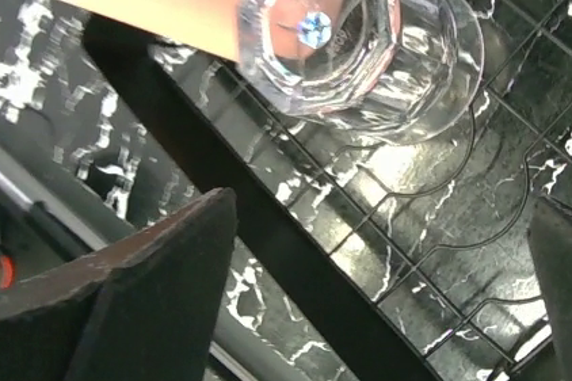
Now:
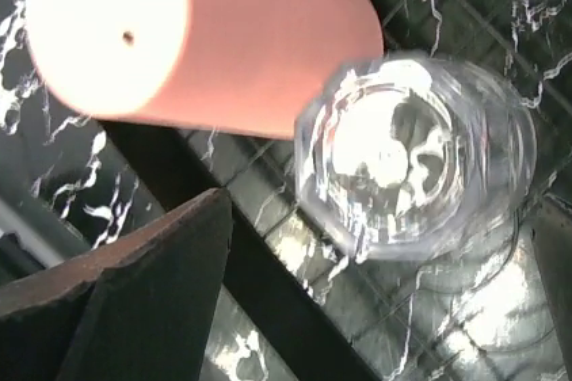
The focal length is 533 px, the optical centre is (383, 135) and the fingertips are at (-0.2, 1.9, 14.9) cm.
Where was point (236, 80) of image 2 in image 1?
out of view
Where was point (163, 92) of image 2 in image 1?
out of view
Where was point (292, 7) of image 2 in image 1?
out of view
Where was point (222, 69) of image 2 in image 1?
out of view
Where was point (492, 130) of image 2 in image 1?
out of view
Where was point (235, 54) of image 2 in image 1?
out of view
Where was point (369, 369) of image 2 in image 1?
[359, 289]
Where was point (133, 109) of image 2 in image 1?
out of view
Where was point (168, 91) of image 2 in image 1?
out of view
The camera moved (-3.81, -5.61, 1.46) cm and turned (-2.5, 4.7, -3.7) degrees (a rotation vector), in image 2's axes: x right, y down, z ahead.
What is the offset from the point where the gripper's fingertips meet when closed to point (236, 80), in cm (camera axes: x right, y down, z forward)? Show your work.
Match in image 1: out of view, so can't triangulate
Depth by eye ≈ 17.1 cm
Right of the camera = (x − centre x) × depth ÷ focal length = (236 − 383) × 17.1 ÷ 533 = -4.7 cm
Down from the camera = (y − centre y) × depth ÷ focal length = (80 − 135) × 17.1 ÷ 533 = -1.8 cm
From the fingertips = (right, down, depth) − fingertips = (-4.7, -1.8, 17.1) − (-0.2, 1.9, 14.9) = (-4.5, -3.7, 2.2) cm
Between the fingers? no
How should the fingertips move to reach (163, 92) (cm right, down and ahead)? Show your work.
Match in image 1: out of view, so can't triangulate
Depth by eye ≈ 15.1 cm
Right of the camera = (x − centre x) × depth ÷ focal length = (163 − 383) × 15.1 ÷ 533 = -6.2 cm
Down from the camera = (y − centre y) × depth ÷ focal length = (92 − 135) × 15.1 ÷ 533 = -1.2 cm
From the fingertips = (right, down, depth) − fingertips = (-6.2, -1.2, 15.1) − (-0.2, 1.9, 14.9) = (-6.0, -3.1, 0.2) cm
Between the fingers? no
